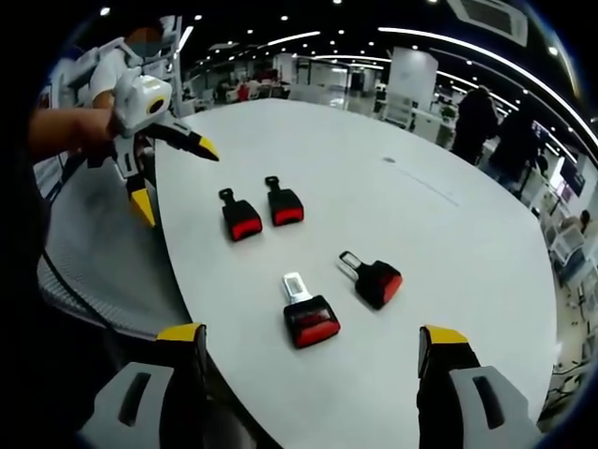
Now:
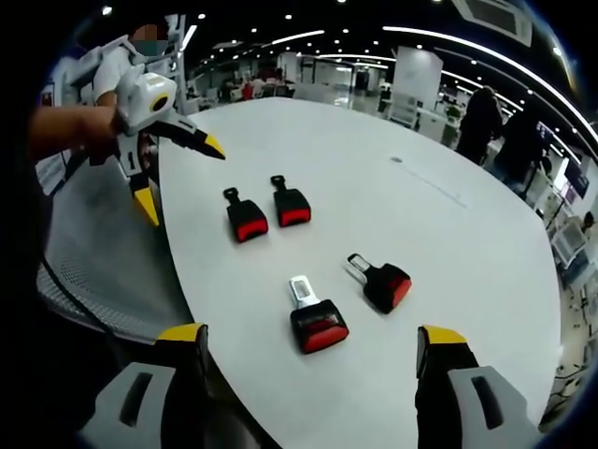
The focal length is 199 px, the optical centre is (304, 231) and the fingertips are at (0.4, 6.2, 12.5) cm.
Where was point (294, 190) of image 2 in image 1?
[288, 190]
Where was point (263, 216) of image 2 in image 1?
[258, 216]
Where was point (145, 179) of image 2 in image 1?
[141, 180]
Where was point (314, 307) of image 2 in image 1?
[306, 302]
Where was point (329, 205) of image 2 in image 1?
[322, 204]
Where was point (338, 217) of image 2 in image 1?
[331, 216]
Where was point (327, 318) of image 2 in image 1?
[319, 313]
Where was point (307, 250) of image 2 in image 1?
[300, 248]
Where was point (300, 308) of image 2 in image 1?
[293, 304]
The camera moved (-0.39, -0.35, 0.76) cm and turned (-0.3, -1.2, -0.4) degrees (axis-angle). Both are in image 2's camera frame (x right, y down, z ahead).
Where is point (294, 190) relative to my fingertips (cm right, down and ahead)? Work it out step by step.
Match in image 1: (288, 190)
Lens distortion: small
Corrected for the turn = (288, 190) rotated by (0.3, 1.2, 0.4) degrees = (292, 189)
Shift in x = 292 - 294 = -2 px, too small to triangulate
Estimated depth ≈ 33.5 cm
Right of the camera ≈ -1.7 cm
Down from the camera ≈ -7.1 cm
Offset = (right, down, depth) - fingertips = (-1.7, -7.1, 33.5) - (0.4, 6.2, 12.5) = (-2.1, -13.3, 21.0) cm
Between the fingers? no
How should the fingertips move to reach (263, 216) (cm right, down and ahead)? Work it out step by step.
Match in image 1: (258, 216)
Lens distortion: small
Corrected for the turn = (258, 216) rotated by (0.3, 1.2, 0.4) degrees = (262, 215)
Shift in x = 262 - 263 = -1 px, too small to triangulate
Estimated depth ≈ 28.4 cm
Right of the camera = (x - centre x) * depth / focal length = (263 - 304) * 28.4 / 199 = -5.9 cm
Down from the camera = (y - centre y) * depth / focal length = (216 - 231) * 28.4 / 199 = -2.1 cm
Offset = (right, down, depth) - fingertips = (-5.9, -2.1, 28.4) - (0.4, 6.2, 12.5) = (-6.3, -8.3, 15.9) cm
Between the fingers? no
